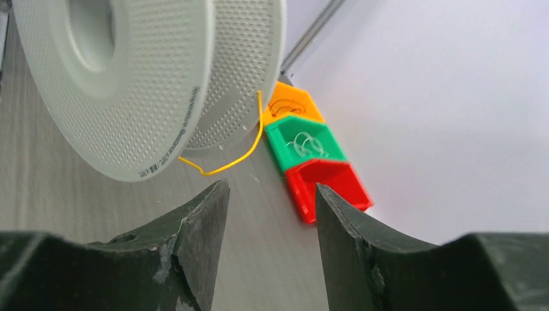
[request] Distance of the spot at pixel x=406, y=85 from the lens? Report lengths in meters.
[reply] Around 0.72 meters.
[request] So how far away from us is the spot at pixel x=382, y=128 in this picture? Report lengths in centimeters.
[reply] It's 76 centimeters away.
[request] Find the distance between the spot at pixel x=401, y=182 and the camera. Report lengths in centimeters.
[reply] Maybe 71 centimeters.
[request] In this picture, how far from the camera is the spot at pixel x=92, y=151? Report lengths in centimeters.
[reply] About 20 centimeters.
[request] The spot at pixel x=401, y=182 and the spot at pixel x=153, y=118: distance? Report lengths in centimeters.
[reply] Approximately 68 centimeters.
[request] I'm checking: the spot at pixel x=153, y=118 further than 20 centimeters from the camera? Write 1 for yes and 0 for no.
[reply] 0
